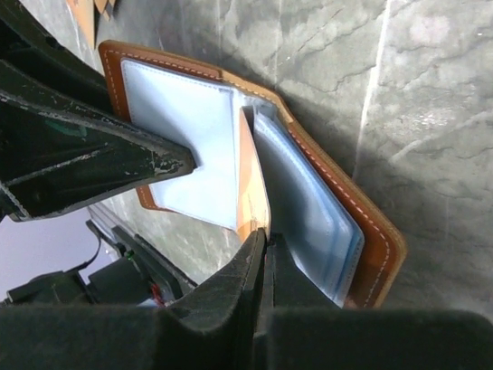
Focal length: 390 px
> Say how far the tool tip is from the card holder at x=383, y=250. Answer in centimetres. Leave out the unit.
5.1
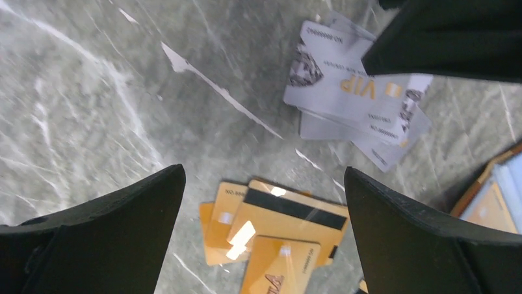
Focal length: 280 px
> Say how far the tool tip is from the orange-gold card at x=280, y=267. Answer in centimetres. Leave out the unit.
11.6
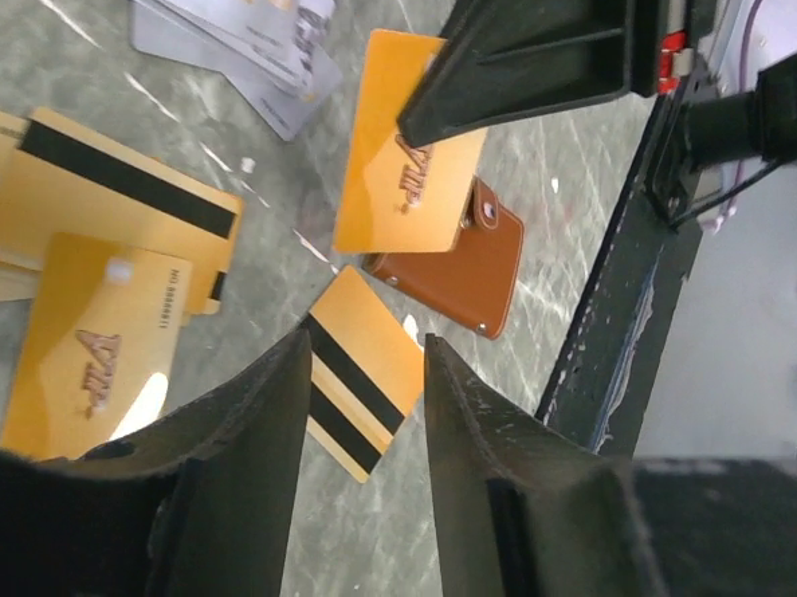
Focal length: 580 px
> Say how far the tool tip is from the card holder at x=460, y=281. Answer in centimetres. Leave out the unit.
19.3
